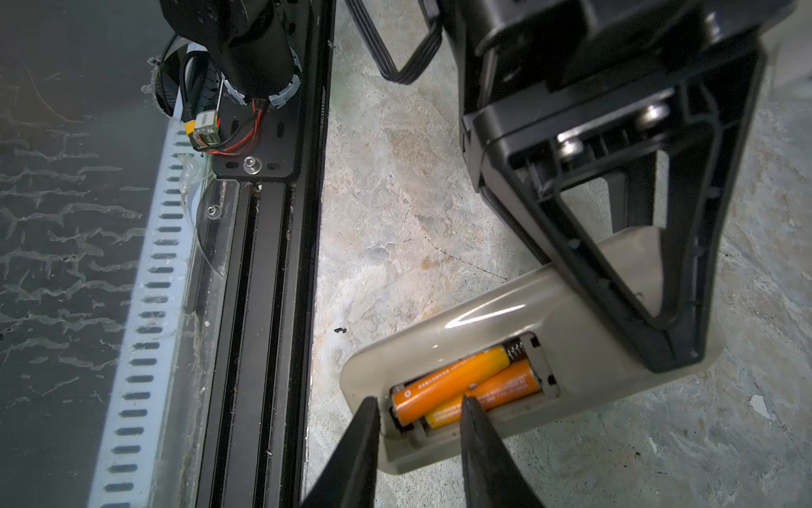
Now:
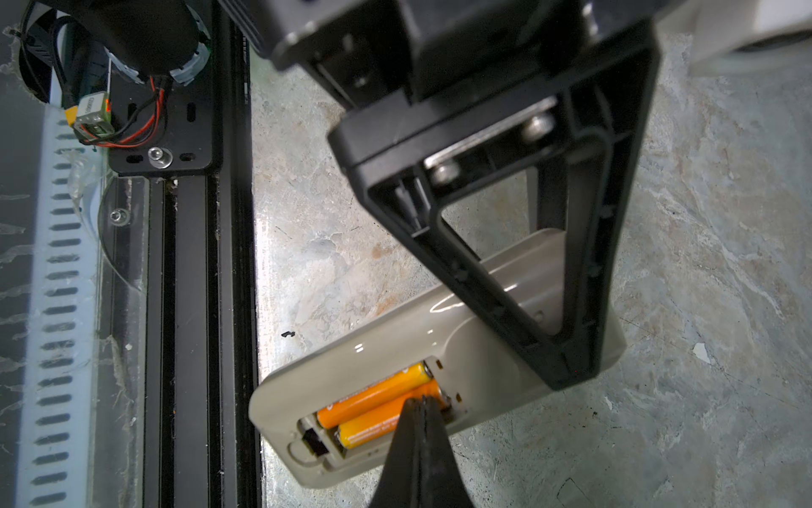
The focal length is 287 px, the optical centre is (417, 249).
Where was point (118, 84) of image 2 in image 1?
[226, 105]
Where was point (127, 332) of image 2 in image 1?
[207, 310]
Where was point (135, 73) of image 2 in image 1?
[242, 96]
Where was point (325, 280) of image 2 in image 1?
[377, 285]
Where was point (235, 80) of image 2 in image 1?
[316, 106]
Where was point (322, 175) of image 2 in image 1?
[382, 190]
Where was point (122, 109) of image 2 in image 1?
[227, 124]
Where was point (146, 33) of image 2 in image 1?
[258, 66]
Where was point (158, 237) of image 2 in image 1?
[241, 232]
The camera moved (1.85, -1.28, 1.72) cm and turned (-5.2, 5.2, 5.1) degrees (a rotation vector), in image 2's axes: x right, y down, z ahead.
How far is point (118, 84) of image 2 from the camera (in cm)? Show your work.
Same point in image 1: (226, 105)
Lens distortion: small, but non-square pixels can throw off triangulation
Depth ≈ 21.8 cm
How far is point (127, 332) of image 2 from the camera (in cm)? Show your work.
Same point in image 1: (207, 310)
Lens distortion: small
With the camera's turn undone = (207, 310) rotated by (5.2, -5.2, -5.1) degrees = (174, 307)
Parallax in x = 174 - 127 = 47 px
Pixels from centre = 174 - 417 = -243 px
Depth = (focal length × move right - pixels from centre × move ahead) / parallax = (287 × 1.85 - (-243) × 1.72) / 47 = (530.95 - (-417.96)) / 47 = 948.91 / 47 = 20.2 cm
